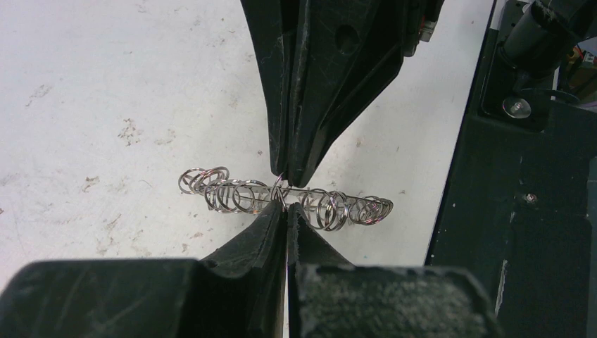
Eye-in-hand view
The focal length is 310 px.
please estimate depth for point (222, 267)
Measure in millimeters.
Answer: 71 mm
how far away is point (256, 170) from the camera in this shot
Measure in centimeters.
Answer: 32.7 cm
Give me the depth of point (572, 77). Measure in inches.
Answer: 14.8 in
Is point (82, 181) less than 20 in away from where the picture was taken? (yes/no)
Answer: yes
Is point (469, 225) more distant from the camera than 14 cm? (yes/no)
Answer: yes
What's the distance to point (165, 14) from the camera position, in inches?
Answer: 17.0 in
